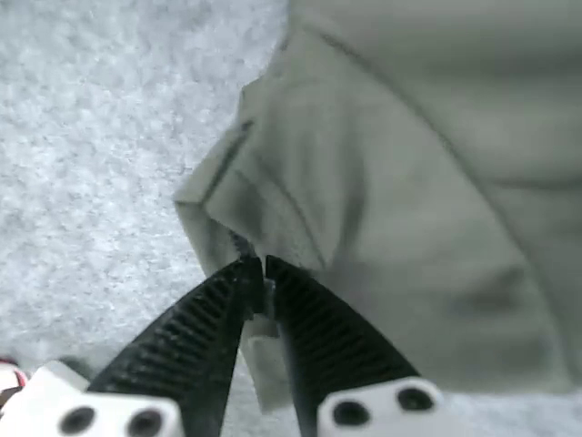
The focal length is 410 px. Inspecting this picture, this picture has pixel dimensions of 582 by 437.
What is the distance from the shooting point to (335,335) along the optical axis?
0.096 metres

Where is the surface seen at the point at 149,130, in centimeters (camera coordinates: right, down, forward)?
(-3.9, -2.4, 11.8)

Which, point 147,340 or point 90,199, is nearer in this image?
point 147,340

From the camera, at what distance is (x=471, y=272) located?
0.407 ft

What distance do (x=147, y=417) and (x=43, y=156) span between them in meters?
0.088

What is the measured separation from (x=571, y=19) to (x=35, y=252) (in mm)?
167

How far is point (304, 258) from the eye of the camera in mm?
130

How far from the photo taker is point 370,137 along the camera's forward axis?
0.110 meters

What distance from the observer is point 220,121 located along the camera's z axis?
4.49 inches

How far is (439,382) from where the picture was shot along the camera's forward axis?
144 millimetres

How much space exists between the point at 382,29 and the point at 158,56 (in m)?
0.056

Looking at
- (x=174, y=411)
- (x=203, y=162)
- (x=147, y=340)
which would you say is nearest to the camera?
(x=174, y=411)

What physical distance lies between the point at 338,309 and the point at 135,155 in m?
0.073

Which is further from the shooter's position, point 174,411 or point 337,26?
point 337,26

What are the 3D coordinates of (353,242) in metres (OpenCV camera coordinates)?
(0.020, 0.009, 0.125)

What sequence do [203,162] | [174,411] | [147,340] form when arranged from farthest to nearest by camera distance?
[203,162]
[147,340]
[174,411]

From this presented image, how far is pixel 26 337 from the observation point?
0.513 feet

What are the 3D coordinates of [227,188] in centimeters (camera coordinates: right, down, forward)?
(-1.7, -0.7, 12.0)

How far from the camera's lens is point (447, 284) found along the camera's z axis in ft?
0.417

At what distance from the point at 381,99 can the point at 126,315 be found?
0.117 metres

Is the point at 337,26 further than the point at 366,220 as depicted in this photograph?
No

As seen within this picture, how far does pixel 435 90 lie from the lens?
0.103 m

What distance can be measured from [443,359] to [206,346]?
0.287 feet
